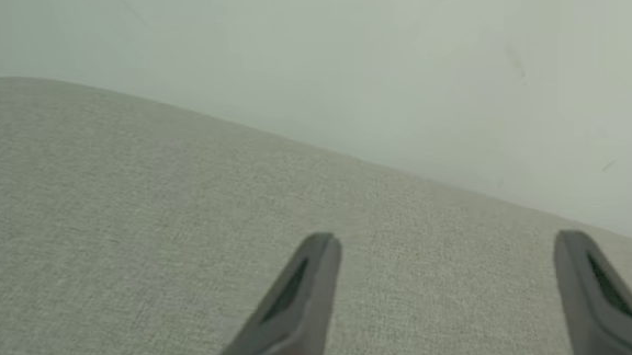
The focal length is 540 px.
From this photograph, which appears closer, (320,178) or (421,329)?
(421,329)

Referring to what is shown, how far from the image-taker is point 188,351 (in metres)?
0.242

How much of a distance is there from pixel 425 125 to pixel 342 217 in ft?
0.987

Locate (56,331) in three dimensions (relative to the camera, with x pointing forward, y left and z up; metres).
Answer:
(0.242, 0.102, -0.062)

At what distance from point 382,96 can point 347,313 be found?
377 mm

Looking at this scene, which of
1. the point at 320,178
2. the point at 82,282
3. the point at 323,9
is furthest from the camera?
the point at 323,9

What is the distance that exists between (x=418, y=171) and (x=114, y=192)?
39.3 centimetres

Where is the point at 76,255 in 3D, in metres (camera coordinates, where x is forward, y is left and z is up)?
(0.280, 0.110, -0.037)

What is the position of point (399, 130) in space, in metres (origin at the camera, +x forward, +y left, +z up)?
(0.627, -0.097, 0.054)

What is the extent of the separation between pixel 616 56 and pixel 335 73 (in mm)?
314

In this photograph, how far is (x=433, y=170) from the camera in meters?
0.641

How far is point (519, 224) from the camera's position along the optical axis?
39.6 cm

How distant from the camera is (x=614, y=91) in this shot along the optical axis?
0.563 meters

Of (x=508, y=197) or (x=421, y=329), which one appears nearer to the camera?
(x=421, y=329)

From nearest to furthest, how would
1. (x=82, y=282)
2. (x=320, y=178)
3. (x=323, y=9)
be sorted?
(x=82, y=282)
(x=320, y=178)
(x=323, y=9)

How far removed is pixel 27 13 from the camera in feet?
2.091

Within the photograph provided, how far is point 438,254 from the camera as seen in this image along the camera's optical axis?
0.332 metres

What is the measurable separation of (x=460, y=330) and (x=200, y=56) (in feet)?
1.493

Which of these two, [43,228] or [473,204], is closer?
[43,228]

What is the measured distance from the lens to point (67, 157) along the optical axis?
35.9cm

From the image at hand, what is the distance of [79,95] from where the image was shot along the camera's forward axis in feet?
1.491

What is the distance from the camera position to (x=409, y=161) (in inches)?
25.22

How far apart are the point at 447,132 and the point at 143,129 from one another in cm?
34.0
